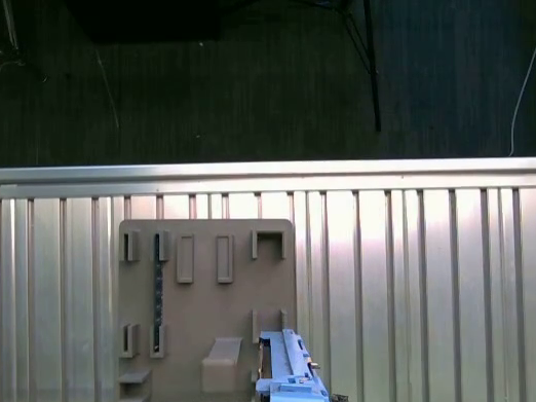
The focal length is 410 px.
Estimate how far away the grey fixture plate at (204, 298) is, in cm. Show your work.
Physical size ≈ 20.9 cm
Opposite edges: (119, 311), (296, 311)
Size in pixels = 296 − 119 = 177 px
Distance from the camera = focal length × physical size ÷ size in pixels = 410 × 20.9 ÷ 177 = 48.4 cm
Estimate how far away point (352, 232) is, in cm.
49.5
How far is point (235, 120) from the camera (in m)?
1.31
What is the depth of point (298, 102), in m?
1.32
